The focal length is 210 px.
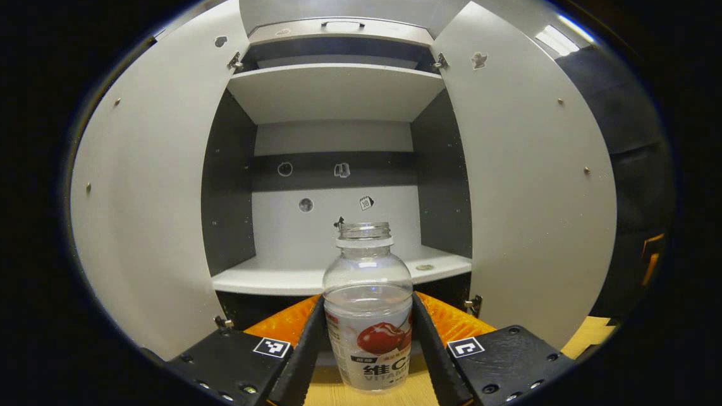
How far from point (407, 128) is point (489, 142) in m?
0.366

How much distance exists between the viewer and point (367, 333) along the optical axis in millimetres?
96

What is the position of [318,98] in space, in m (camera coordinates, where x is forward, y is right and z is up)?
(0.428, -0.107, 0.290)

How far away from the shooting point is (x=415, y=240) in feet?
1.871

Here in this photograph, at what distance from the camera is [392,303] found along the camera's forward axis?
4.03 inches

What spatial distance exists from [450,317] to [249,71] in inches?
20.51

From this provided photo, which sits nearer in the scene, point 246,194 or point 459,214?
point 459,214

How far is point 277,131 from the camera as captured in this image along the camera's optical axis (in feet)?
1.748

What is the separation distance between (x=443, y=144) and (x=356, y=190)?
26.7cm

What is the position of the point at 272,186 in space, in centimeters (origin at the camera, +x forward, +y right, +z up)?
(52.3, -24.5, 5.2)

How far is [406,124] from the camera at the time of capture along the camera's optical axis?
58.8 cm

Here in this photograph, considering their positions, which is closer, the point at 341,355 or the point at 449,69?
the point at 341,355

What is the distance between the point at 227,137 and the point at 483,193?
50.6cm

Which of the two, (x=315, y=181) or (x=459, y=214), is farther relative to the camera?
(x=315, y=181)

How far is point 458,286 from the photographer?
13.68 inches

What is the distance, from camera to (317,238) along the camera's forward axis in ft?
1.750

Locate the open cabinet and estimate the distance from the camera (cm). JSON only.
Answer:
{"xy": [304, 272], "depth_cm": 36.4}

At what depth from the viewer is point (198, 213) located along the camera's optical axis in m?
0.233
